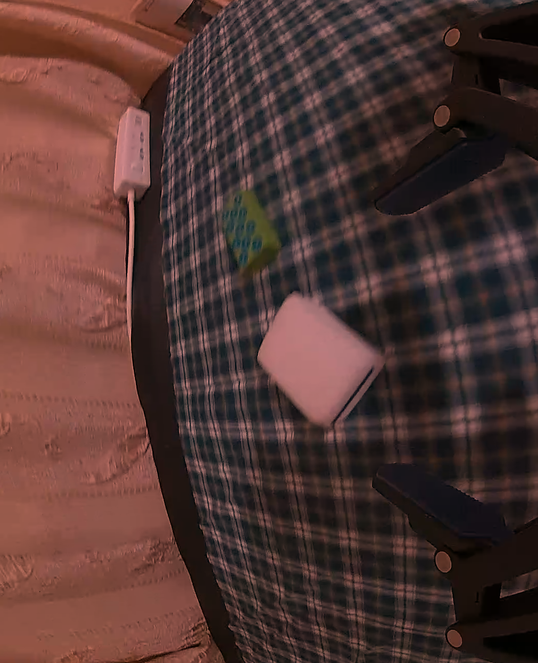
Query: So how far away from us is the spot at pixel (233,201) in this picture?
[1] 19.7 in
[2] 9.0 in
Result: [2] 9.0 in
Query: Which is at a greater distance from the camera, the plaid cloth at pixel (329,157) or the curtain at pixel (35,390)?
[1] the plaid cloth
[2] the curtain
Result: [2] the curtain
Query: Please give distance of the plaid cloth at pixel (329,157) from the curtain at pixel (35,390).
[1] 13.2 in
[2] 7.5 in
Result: [1] 13.2 in
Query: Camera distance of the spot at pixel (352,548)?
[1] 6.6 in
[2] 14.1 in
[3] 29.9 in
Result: [1] 6.6 in
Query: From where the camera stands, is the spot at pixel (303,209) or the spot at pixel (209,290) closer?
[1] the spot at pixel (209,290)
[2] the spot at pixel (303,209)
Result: [2] the spot at pixel (303,209)
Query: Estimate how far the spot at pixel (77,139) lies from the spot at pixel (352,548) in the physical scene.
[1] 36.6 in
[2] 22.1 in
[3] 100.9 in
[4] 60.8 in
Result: [2] 22.1 in
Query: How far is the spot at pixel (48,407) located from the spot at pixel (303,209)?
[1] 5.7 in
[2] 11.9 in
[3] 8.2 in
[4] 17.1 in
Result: [2] 11.9 in
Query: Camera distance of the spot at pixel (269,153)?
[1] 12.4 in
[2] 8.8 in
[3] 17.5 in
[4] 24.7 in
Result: [2] 8.8 in
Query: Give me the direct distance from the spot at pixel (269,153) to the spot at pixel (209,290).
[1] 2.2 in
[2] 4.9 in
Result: [2] 4.9 in
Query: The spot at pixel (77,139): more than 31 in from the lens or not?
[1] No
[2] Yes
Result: [1] No
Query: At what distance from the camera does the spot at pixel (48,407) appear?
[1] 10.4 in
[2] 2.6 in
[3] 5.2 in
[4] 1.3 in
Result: [1] 10.4 in
